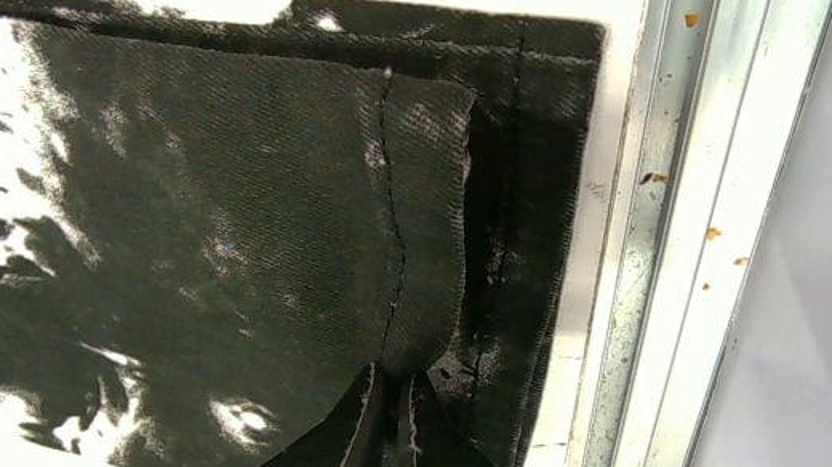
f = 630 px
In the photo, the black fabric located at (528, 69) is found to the right of the gripper.
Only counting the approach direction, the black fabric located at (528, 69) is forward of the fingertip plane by 35 mm.
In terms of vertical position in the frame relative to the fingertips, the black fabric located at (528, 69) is further up.
